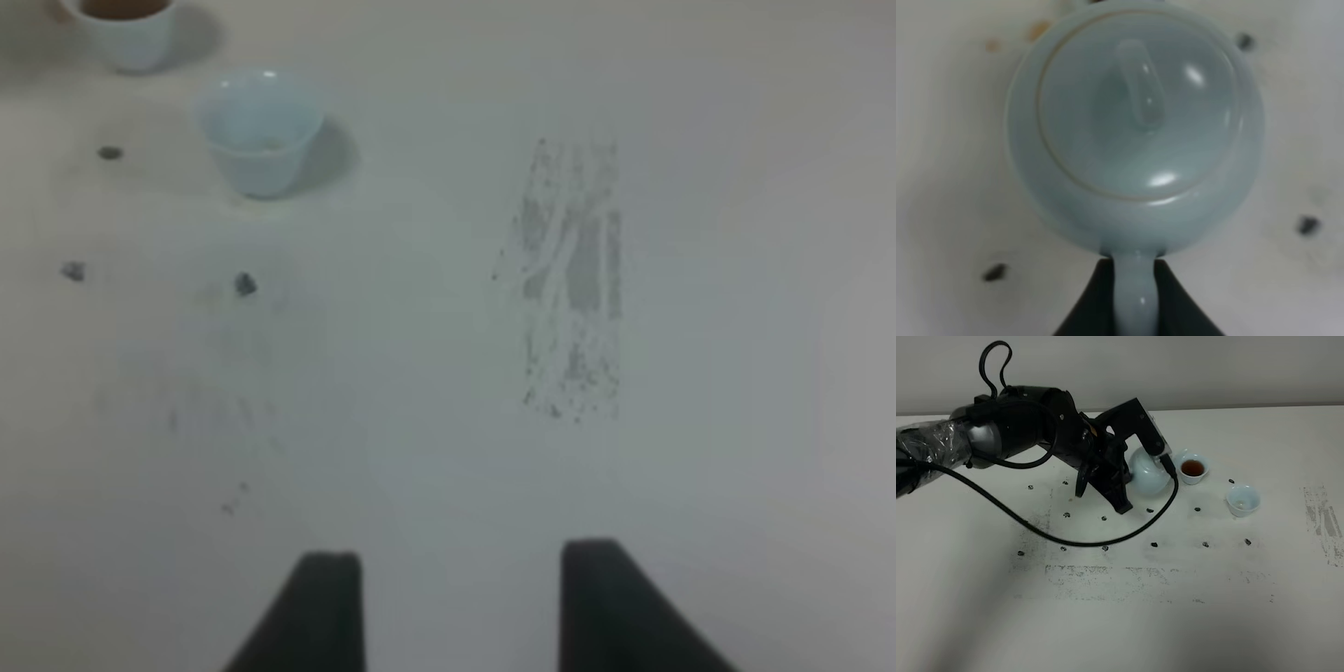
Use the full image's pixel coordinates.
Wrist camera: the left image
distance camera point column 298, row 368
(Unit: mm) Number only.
386
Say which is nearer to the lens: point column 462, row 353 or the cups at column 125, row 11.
point column 462, row 353
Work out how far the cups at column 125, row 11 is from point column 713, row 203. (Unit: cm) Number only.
32.3
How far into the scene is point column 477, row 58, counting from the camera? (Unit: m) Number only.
0.518
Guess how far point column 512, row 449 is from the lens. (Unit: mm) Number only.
371
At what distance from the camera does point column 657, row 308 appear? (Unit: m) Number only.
0.417
